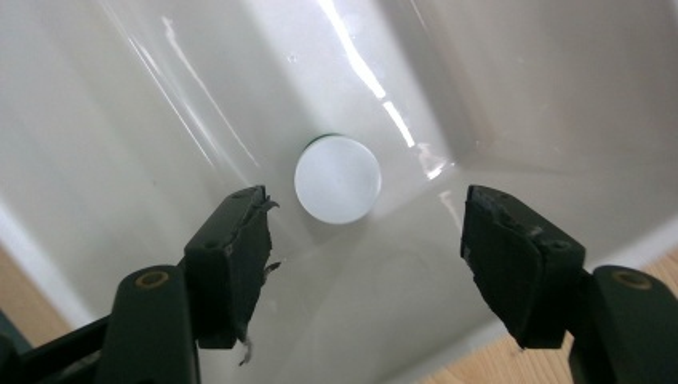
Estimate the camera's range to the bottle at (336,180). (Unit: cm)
That's 16.0 cm.
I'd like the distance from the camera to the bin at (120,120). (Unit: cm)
Roughly 15.5 cm.
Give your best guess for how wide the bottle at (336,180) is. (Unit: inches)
Around 1.6 in, I'd say.
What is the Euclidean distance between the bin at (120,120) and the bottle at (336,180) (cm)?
Best guess: 10.0 cm.
